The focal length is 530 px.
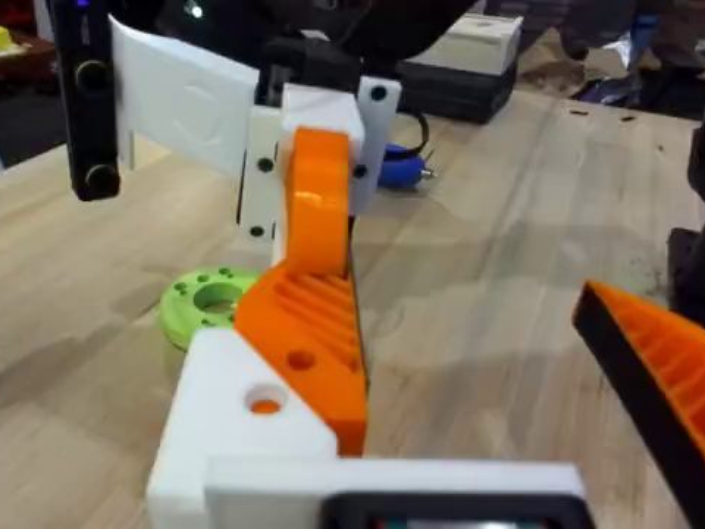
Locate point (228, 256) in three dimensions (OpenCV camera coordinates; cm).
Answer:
(-11.5, -0.7, 48.9)

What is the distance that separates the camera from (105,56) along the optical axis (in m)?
0.290

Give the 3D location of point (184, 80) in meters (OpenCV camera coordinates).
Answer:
(-0.088, -0.096, 0.277)

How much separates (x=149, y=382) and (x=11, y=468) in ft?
0.301

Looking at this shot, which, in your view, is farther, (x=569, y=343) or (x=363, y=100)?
(x=569, y=343)

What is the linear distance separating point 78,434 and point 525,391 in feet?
0.970

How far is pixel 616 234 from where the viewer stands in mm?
555

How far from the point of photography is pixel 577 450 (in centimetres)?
34.0

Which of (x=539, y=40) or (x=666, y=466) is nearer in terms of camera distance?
(x=666, y=466)

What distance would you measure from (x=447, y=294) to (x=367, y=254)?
0.281ft

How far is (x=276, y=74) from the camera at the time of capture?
0.816 ft

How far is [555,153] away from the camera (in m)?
0.716

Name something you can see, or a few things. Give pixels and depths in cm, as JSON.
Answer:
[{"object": "wedge", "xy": [306, 331], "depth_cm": 15.7}, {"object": "lime-green disc", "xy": [212, 300], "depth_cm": 42.6}]

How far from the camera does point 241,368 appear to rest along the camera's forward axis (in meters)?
0.141

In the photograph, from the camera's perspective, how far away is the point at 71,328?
402 millimetres

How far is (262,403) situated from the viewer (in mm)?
136

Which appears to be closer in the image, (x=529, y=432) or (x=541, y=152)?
(x=529, y=432)

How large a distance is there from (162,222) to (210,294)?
148mm
